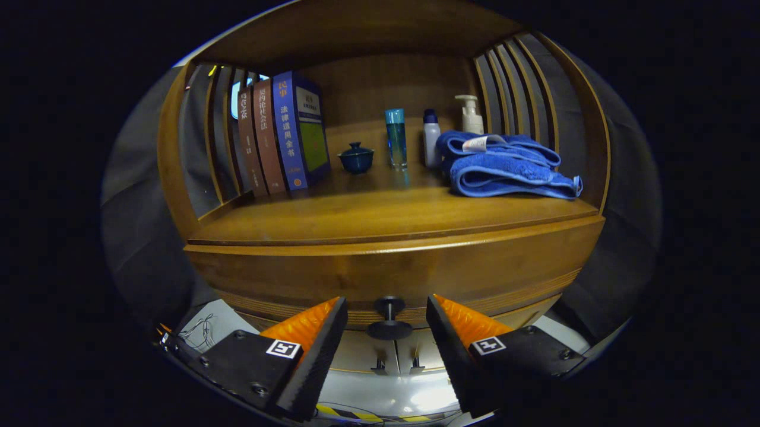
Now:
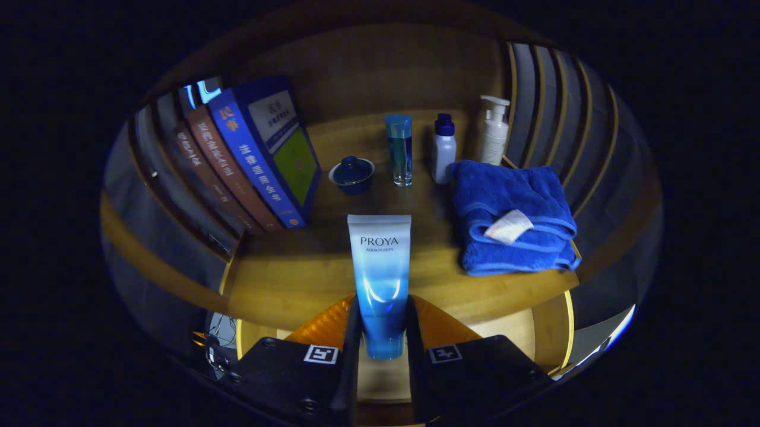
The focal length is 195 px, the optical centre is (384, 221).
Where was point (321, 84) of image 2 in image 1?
[342, 96]
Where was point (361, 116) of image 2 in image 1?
[368, 122]
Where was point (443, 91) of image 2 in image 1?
[430, 104]
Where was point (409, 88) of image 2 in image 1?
[405, 101]
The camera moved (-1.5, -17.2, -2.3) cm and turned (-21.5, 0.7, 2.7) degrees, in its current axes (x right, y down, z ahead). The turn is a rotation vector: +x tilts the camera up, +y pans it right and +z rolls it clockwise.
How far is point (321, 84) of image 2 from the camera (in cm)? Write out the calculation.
In image 1: (342, 96)
Lens distortion: too large to triangulate
Depth by eye ~ 22.6 cm
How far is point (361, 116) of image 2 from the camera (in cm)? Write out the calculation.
In image 1: (368, 122)
Lens distortion: too large to triangulate
Depth by eye ~ 28.6 cm
